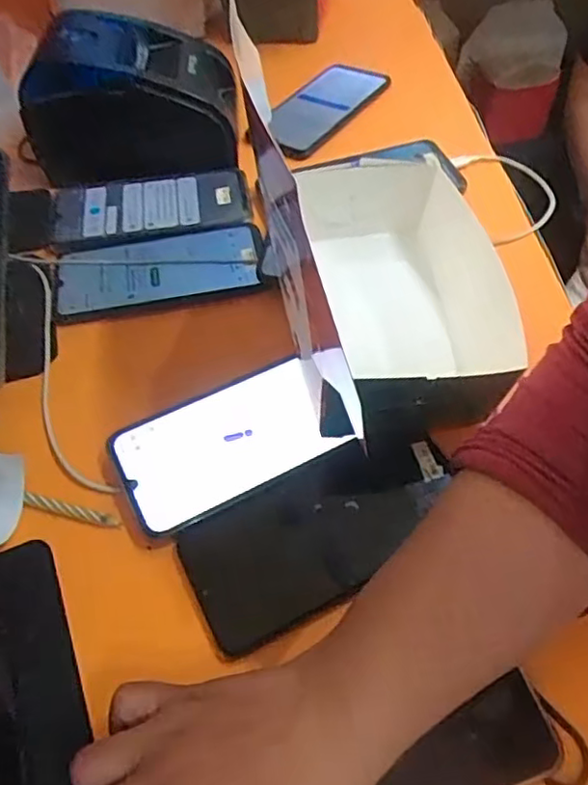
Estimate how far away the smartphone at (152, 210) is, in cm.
52.9
